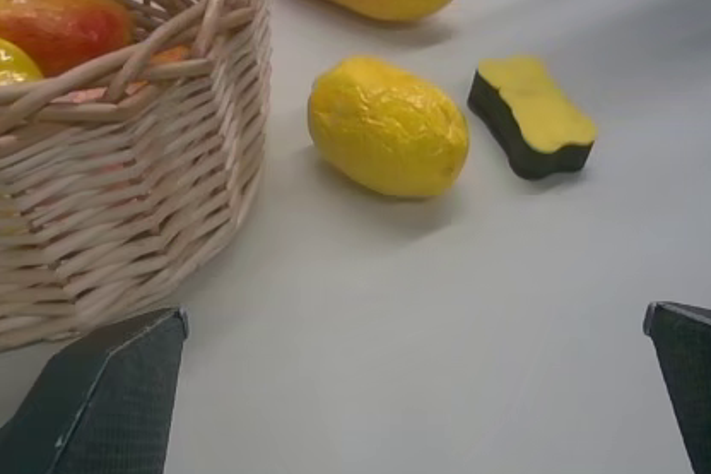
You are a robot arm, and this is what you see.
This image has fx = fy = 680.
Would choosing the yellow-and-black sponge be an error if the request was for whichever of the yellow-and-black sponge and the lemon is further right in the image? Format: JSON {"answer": "no"}
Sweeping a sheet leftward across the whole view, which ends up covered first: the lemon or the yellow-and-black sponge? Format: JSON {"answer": "the yellow-and-black sponge"}
